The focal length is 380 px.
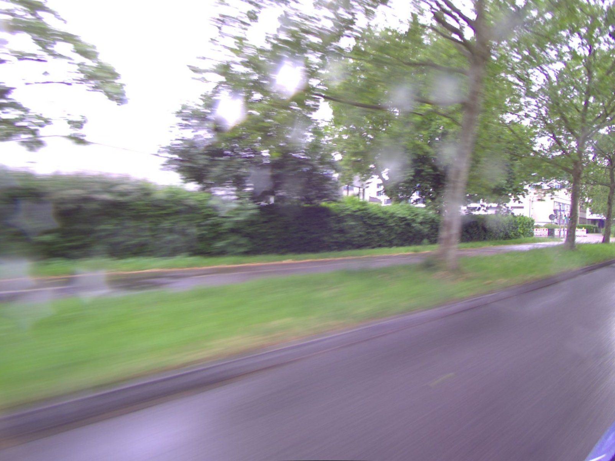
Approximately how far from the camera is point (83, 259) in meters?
12.5

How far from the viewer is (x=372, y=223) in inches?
863

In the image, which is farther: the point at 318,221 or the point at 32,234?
the point at 318,221

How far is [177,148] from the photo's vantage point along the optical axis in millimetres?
17889

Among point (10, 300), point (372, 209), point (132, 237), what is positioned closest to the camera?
point (10, 300)

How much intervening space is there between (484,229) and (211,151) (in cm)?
2460

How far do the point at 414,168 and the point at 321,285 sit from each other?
21.1 metres

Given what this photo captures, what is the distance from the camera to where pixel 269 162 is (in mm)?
16429

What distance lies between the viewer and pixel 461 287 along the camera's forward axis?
8113 millimetres

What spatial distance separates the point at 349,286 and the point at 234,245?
832 centimetres

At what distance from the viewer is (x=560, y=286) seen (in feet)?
31.0

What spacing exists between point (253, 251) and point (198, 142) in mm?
5821

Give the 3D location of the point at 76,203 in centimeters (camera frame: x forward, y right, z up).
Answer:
(1190, -696, 80)

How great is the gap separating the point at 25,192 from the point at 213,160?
7.86 meters

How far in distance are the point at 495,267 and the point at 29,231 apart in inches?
552

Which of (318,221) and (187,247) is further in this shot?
(318,221)

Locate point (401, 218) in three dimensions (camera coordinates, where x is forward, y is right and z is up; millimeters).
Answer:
(23949, 5959, 712)

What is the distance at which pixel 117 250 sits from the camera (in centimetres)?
1316

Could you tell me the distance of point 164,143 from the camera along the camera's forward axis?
57.7 feet

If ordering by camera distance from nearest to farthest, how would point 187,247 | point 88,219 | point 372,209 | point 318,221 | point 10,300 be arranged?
point 10,300, point 88,219, point 187,247, point 318,221, point 372,209

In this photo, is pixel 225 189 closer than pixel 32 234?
No

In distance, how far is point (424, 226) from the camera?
24164 mm

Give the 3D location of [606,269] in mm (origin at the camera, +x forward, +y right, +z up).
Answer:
(12825, 10433, -1332)
